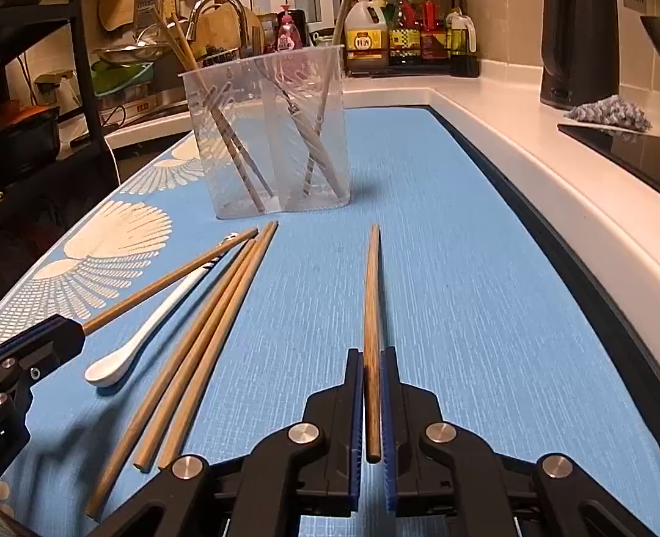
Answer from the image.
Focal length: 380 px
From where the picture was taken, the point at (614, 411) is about 13 cm away.
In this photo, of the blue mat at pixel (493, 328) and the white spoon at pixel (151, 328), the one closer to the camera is the blue mat.
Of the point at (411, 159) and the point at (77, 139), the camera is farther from the point at (77, 139).
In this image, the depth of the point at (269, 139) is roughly 33 cm.
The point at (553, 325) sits 19 cm from the camera.
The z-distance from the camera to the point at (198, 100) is 31 cm.
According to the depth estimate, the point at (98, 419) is 17 cm from the camera.
